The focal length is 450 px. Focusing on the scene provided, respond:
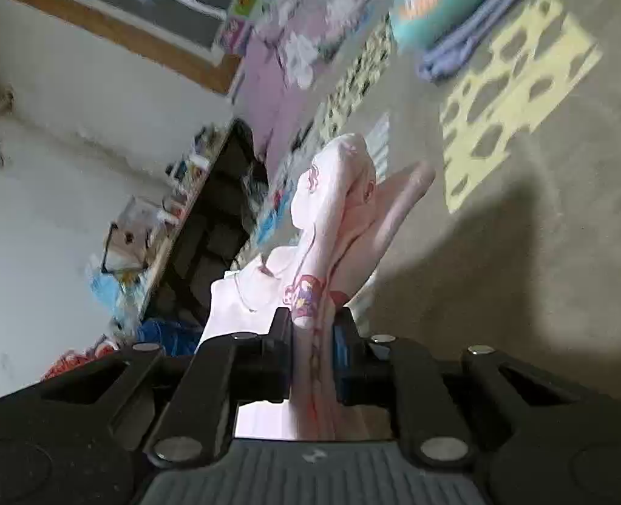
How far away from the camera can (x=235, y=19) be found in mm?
1648

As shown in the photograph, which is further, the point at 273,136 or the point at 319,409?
the point at 273,136

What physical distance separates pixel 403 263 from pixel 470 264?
0.242 feet

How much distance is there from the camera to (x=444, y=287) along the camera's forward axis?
229 millimetres

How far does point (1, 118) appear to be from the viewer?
7.044 feet

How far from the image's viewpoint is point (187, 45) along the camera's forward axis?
71.72 inches

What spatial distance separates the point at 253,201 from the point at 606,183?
1859 millimetres

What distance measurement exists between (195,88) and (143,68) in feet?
0.931

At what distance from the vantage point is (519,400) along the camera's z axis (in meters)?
0.067

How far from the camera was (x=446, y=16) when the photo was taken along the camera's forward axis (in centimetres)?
30.8

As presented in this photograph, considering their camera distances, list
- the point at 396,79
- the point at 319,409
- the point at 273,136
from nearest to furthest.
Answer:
1. the point at 319,409
2. the point at 396,79
3. the point at 273,136

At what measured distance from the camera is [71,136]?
90.98 inches

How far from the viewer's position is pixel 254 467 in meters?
0.057

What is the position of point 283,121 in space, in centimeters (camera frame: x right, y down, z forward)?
(-9.4, -45.7, 153.7)

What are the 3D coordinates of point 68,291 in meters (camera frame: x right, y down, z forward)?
(-1.125, 0.199, 1.892)

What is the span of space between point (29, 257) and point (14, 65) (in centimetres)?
112.2

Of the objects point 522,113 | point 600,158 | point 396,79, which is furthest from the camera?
point 396,79

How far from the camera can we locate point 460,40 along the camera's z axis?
0.318m

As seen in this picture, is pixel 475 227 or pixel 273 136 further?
pixel 273 136

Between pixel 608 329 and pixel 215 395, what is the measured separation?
122 millimetres

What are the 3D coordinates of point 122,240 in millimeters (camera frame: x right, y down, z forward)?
(-895, -44, 2027)

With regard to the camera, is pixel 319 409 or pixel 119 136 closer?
pixel 319 409

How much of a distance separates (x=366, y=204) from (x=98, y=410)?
0.368 feet
